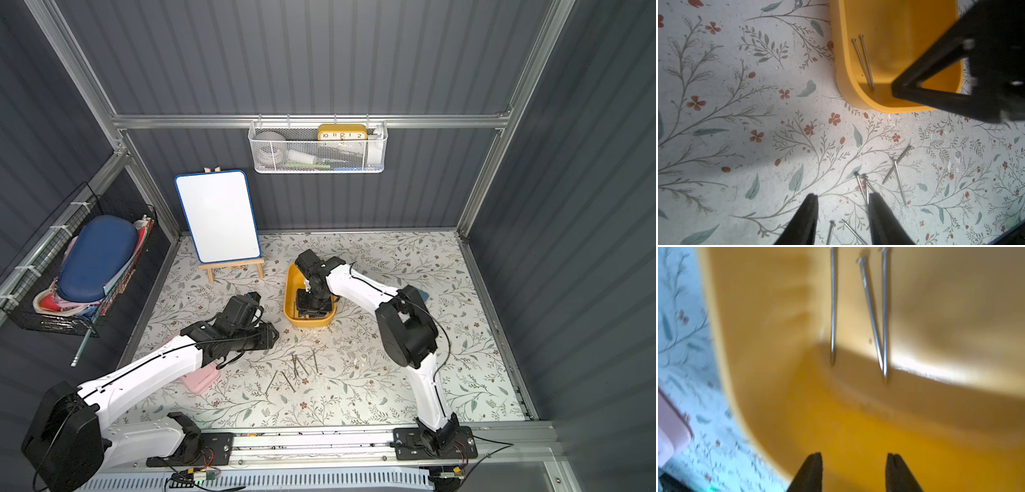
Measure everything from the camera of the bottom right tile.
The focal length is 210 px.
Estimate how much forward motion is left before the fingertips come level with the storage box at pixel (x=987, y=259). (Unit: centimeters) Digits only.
3.9
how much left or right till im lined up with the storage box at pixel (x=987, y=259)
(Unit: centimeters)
5.8 to the right
